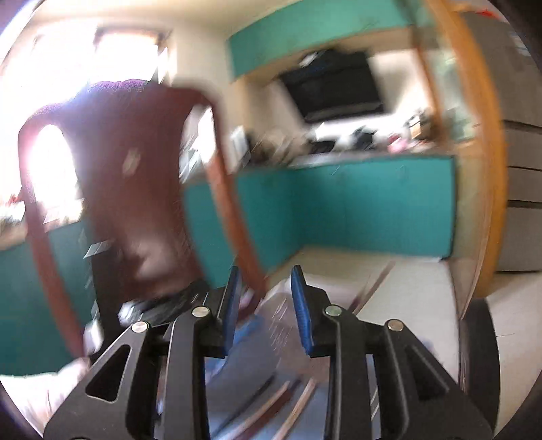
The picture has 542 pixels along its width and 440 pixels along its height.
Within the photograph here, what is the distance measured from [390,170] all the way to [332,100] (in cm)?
87.4

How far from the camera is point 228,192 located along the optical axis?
39.3 centimetres

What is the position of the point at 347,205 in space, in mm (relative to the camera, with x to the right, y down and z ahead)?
(588, -101, 1453)

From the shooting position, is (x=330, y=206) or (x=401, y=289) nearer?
(x=401, y=289)

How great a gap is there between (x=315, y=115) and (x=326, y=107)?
145mm

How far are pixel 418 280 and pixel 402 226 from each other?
1.315 feet

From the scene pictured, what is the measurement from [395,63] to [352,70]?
0.571 metres

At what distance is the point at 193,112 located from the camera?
34.9 centimetres

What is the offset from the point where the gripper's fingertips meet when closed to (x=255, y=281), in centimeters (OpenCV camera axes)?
(-2.5, 9.0, 28.0)

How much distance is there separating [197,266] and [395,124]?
1.930 m

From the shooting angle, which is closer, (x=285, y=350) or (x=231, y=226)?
(x=285, y=350)

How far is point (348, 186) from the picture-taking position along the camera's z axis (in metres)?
1.409

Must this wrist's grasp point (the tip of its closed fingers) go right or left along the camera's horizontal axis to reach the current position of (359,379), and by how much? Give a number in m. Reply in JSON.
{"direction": "right", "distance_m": 0.026}

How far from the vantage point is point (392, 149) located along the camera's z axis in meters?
1.247

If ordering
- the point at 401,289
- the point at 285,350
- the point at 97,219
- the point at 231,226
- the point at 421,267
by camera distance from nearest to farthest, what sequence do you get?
the point at 97,219
the point at 285,350
the point at 231,226
the point at 401,289
the point at 421,267

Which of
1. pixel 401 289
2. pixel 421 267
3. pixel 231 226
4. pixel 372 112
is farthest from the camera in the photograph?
pixel 372 112

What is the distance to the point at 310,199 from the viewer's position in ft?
5.280

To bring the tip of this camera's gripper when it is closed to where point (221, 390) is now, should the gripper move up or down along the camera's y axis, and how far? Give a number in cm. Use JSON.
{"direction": "down", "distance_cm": 26.0}

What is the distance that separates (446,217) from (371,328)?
1514mm

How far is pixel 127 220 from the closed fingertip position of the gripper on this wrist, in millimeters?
248

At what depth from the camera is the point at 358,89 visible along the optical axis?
1.397 meters

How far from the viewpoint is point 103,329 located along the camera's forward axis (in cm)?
11.3

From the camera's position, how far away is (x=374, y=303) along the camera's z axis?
977 mm

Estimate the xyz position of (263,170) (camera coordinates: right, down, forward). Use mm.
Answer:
(-25, -323, 1344)

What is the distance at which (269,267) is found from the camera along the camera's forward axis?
1416mm

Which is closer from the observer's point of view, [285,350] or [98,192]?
[98,192]

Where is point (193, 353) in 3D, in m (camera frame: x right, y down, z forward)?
(-0.023, 0.042, 0.052)
